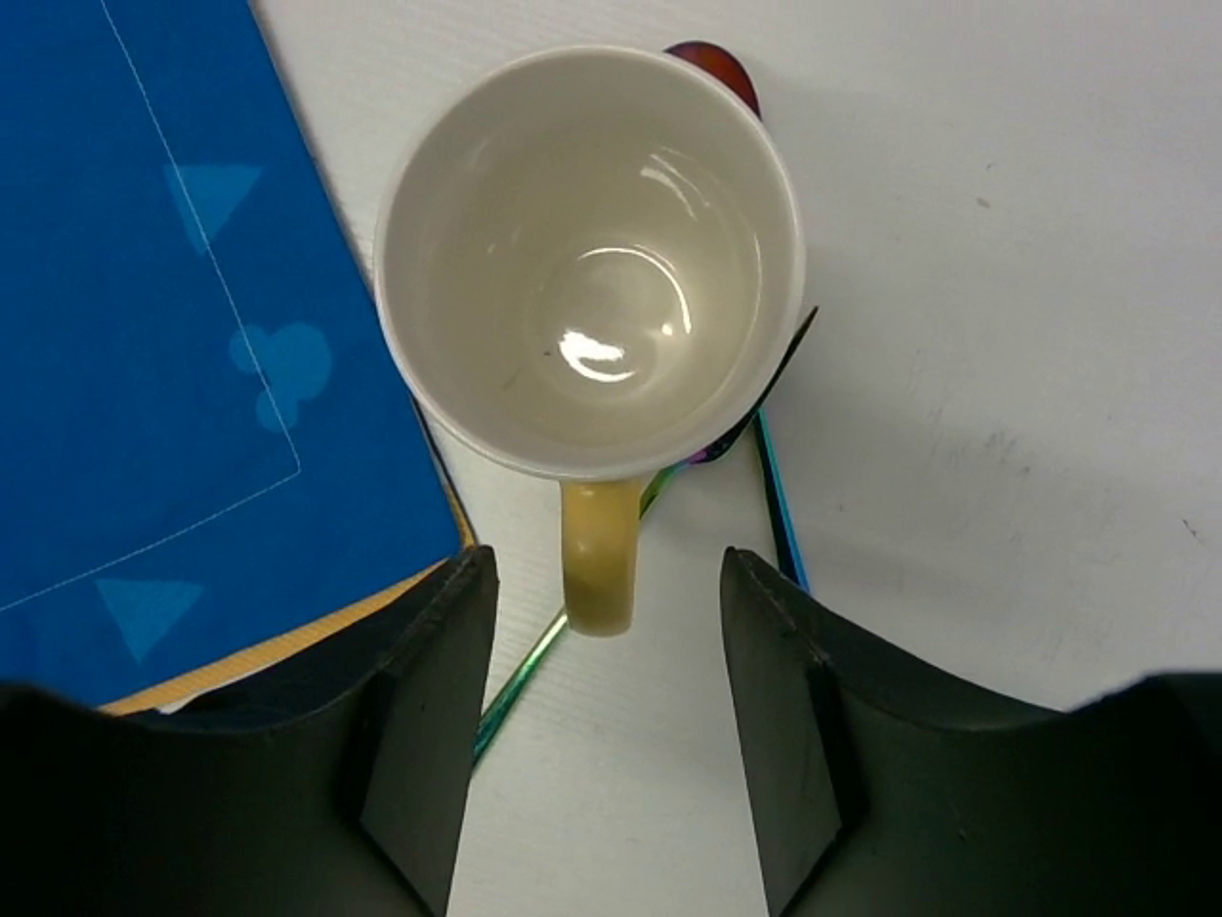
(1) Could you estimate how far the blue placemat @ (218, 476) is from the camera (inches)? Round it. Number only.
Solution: 10
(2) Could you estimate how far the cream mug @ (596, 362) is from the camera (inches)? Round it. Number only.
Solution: 9
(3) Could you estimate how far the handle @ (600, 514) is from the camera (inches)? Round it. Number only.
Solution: 6
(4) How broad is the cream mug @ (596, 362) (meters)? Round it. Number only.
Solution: 0.08
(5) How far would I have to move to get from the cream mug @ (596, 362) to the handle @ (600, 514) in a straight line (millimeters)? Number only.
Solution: 97
